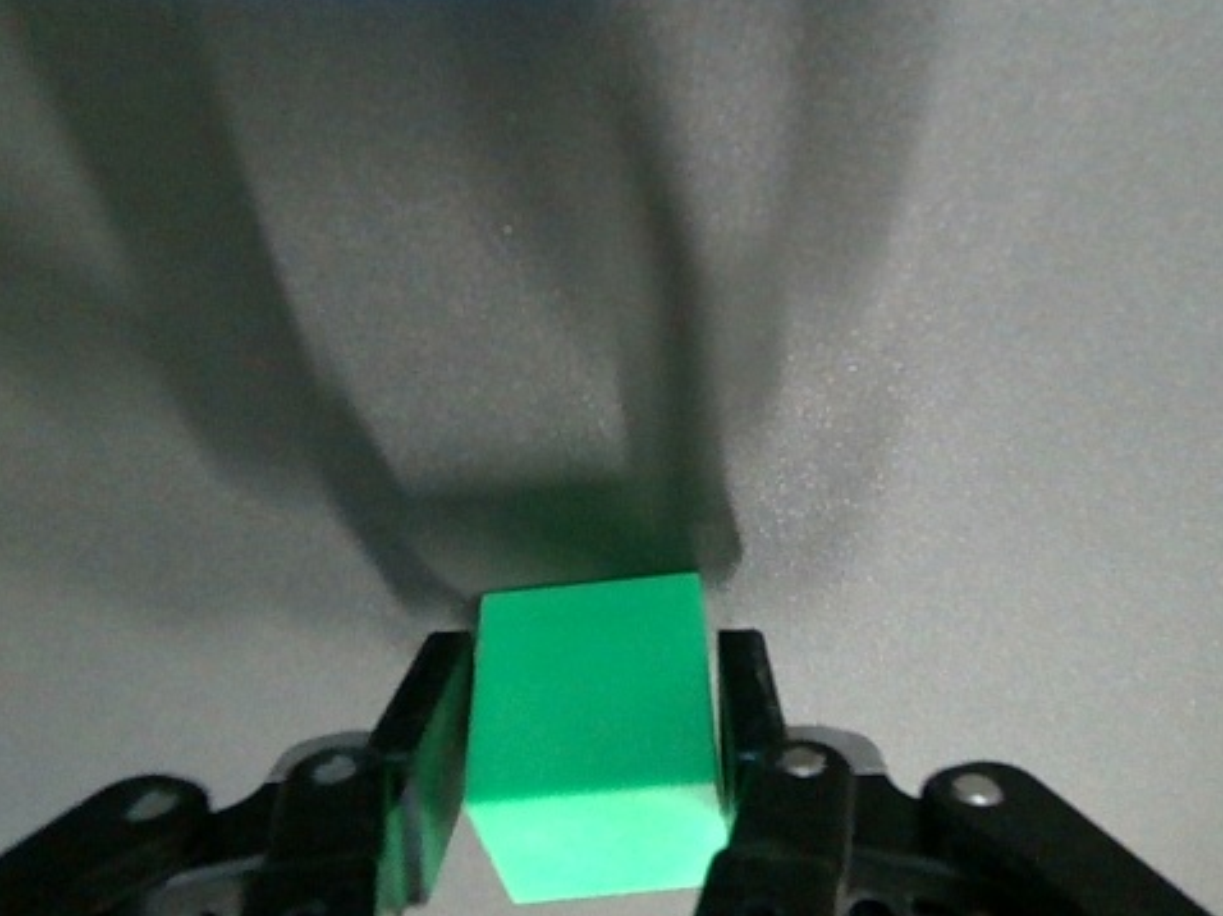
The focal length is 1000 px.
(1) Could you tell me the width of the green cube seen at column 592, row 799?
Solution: 34 millimetres
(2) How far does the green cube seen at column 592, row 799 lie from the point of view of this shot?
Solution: 130 millimetres
